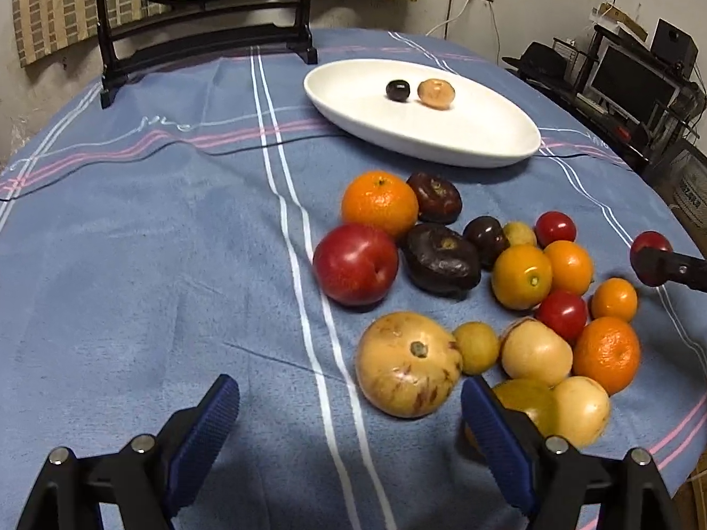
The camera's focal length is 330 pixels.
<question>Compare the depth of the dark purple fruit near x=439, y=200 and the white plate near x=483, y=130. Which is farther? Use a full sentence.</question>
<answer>Of the pair the dark purple fruit near x=439, y=200 and the white plate near x=483, y=130, the one farther out is the white plate.</answer>
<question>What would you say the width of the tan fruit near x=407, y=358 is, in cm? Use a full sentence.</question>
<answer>The breadth of the tan fruit near x=407, y=358 is about 4.3 centimeters.</answer>
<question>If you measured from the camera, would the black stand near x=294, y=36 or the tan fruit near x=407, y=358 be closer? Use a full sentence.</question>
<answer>Comparing the black stand near x=294, y=36 with the tan fruit near x=407, y=358, the nearer to the camera is the tan fruit.</answer>
